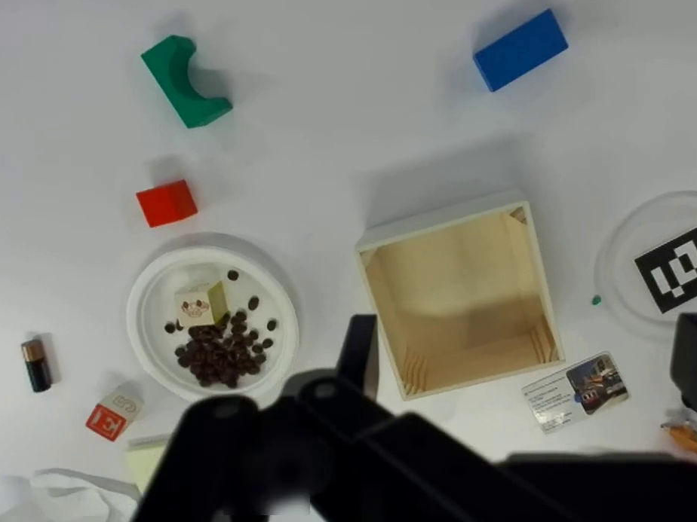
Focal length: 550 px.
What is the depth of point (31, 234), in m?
0.482
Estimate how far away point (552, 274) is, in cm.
46.8
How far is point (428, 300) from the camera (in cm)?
47.8
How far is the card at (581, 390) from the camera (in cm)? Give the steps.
Physical size ≈ 8.3 cm
Edges: (533, 411), (619, 374)
Size in pixels = sqrt((619 - 533)^2 + (411 - 374)^2) = 94 px
Depth = focal length * physical size / size in pixels = 550 * 8.3 / 94 = 48.6 cm
